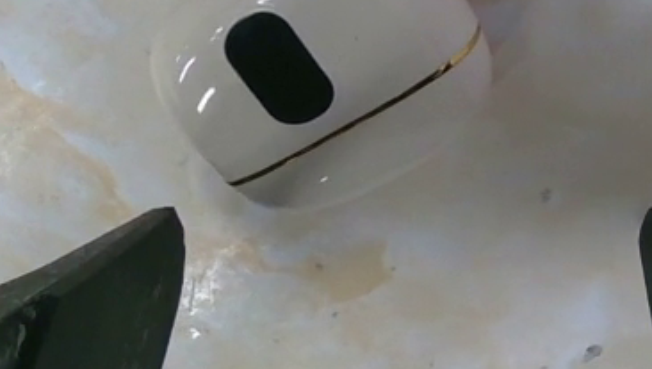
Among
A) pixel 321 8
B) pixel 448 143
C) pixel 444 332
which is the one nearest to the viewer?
pixel 321 8

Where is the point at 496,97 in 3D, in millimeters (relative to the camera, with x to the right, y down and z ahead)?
(32, -16, 140)

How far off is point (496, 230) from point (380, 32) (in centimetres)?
5.5

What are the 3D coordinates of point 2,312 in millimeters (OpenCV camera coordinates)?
(-38, 15, 99)

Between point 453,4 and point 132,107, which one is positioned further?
point 132,107

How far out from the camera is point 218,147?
0.463ft

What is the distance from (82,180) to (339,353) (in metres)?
0.07

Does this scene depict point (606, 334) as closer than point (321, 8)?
No

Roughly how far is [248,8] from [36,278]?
0.05 metres

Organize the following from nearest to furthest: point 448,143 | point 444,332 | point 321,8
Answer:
point 321,8 → point 448,143 → point 444,332

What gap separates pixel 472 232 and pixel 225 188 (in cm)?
5.2

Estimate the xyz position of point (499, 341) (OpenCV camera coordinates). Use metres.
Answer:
(0.039, 0.035, 0.174)

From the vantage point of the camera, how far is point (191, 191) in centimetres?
16.8

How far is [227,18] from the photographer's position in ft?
0.42

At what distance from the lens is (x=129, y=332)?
0.13 m

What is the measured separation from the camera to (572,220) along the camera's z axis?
0.497 feet

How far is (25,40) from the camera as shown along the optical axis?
155 mm

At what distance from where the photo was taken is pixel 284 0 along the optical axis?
0.12m

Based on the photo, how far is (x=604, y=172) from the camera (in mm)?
143

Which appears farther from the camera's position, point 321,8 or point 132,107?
point 132,107

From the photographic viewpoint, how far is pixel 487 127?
14.4cm

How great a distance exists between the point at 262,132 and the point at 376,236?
41 millimetres

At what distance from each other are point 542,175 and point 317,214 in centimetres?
4.7
